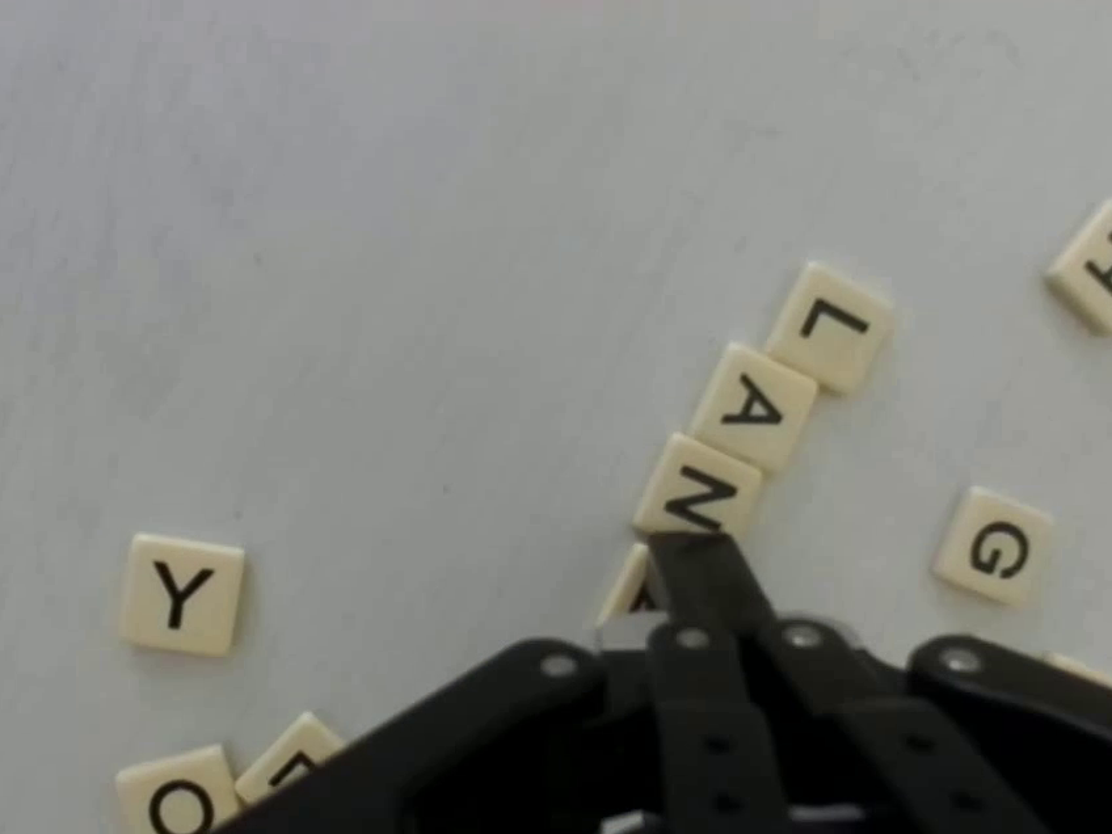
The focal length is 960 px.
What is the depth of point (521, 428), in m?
0.172
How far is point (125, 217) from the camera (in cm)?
15.9
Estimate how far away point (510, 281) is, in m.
0.169
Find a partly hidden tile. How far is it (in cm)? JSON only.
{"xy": [178, 797], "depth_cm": 16.6}
